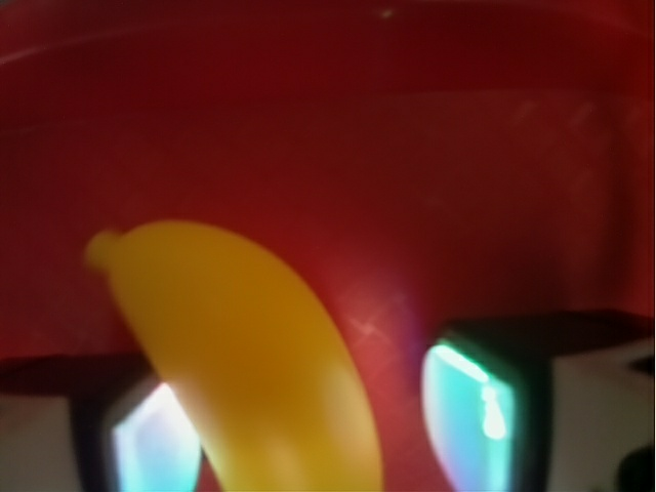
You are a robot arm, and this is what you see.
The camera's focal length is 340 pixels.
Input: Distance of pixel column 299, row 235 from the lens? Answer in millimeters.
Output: Approximately 72 mm
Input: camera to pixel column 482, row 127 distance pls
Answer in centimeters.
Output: Approximately 6.9 cm
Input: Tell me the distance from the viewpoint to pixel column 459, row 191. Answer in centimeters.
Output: Approximately 7.0 cm
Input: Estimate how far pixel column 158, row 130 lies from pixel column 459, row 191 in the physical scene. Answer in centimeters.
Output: Approximately 6.6 cm
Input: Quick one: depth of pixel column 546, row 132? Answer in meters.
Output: Approximately 0.069 m
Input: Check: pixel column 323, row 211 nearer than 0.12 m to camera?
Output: Yes
